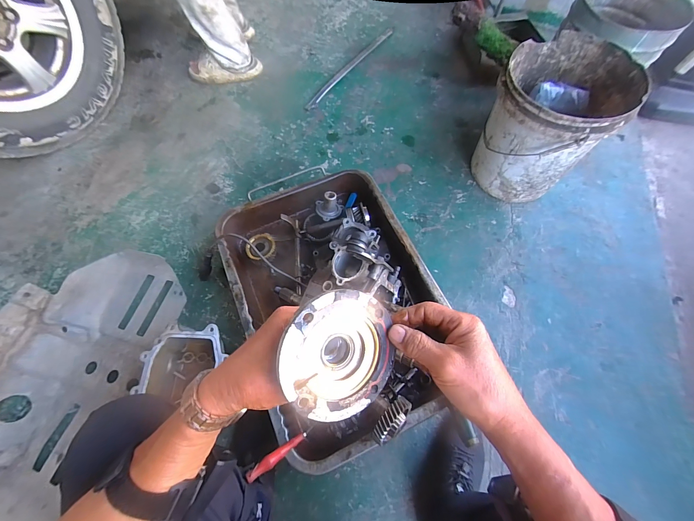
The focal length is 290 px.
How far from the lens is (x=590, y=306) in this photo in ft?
2.480

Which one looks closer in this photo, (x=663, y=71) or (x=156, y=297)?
(x=156, y=297)

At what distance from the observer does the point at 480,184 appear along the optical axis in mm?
896

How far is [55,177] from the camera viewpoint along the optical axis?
949mm

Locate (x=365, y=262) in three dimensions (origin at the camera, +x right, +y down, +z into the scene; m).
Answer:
(0.035, 0.005, 0.566)

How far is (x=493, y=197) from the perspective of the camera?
88.9 cm

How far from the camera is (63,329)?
0.726m

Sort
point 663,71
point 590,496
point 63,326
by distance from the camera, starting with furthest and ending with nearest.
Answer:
point 663,71, point 63,326, point 590,496

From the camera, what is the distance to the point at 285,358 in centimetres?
23.5

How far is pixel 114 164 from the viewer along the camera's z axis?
0.966m

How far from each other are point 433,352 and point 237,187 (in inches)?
33.32

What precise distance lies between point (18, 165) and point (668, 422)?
1.951m

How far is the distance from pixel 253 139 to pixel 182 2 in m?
0.418

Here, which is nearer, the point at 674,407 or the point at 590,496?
the point at 590,496

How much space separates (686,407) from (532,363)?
1.256ft

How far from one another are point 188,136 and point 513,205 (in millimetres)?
1078

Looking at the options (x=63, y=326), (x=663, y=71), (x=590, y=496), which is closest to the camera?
(x=590, y=496)

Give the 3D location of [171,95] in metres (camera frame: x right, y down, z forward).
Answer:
(-0.657, -0.616, 1.099)

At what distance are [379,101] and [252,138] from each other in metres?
0.464

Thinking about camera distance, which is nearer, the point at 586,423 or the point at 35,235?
the point at 586,423

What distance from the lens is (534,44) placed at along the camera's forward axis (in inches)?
27.82

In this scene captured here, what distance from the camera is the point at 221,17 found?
95.5cm

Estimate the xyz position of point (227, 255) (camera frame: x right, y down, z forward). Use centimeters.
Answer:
(-29.8, -1.3, 73.8)
